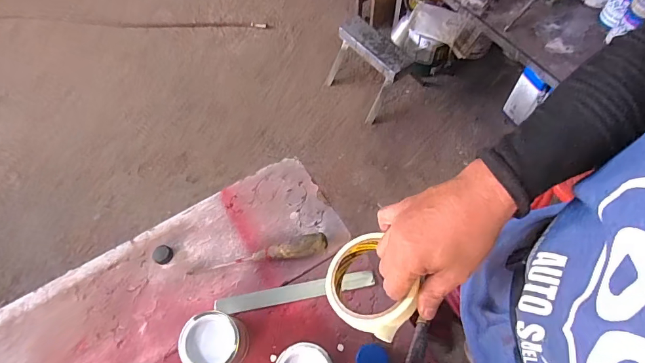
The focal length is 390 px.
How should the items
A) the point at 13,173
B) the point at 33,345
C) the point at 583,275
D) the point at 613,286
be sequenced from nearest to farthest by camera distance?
the point at 613,286, the point at 583,275, the point at 33,345, the point at 13,173

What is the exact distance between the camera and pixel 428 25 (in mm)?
1433

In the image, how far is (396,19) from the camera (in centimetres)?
157.0

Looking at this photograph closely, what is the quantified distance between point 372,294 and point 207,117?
124.8 cm

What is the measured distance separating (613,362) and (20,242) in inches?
65.83

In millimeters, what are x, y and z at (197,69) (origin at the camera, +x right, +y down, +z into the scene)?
(-593, -534, 1859)

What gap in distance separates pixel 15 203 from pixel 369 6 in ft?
5.179

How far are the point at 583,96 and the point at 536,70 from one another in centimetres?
103.6

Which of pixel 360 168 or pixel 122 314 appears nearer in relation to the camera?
pixel 122 314

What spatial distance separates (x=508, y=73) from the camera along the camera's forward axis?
1512 mm

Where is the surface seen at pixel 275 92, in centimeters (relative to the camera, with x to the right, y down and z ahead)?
(-19.4, -37.1, 162.1)

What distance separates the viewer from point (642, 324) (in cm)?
19.5

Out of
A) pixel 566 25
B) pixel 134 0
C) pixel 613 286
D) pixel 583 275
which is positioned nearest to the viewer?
pixel 613 286

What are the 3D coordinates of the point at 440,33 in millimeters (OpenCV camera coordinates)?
(432, -542, 1429)

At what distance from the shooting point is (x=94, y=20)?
1880mm

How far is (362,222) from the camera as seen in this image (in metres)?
1.316

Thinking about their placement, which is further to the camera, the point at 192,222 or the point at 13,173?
the point at 13,173

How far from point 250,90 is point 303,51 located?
292mm

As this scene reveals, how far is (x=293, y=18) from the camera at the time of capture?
180.9 cm

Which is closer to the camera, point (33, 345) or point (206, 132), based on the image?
point (33, 345)

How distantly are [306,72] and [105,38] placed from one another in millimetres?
1028

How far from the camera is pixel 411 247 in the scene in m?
0.318

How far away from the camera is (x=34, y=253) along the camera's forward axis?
52.37 inches
